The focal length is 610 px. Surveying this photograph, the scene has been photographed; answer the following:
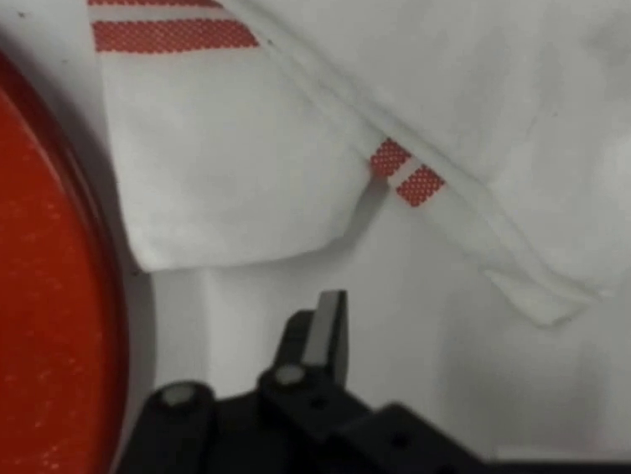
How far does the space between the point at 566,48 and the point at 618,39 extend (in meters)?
0.020

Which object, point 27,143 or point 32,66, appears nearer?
point 27,143

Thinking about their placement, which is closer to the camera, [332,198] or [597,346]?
[332,198]

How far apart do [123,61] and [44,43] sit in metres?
0.034

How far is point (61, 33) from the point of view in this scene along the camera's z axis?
210 mm

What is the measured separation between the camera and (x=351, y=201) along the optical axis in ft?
0.680

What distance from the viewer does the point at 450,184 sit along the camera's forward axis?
8.04 inches

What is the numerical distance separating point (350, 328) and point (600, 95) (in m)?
0.122

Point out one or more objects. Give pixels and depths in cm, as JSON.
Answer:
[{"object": "white towel", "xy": [498, 76], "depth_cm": 19.6}]

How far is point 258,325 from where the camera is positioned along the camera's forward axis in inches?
8.88

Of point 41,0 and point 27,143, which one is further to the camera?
point 41,0

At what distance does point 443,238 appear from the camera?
8.69 inches

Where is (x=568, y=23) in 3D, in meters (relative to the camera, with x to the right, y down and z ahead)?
(0.084, -0.072, 0.197)

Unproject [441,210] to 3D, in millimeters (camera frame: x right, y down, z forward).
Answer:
(44, -9, 210)

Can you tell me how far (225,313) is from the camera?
225 millimetres

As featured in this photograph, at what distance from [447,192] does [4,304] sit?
141 mm

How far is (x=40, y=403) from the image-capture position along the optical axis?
199mm

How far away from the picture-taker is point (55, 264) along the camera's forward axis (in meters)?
0.190
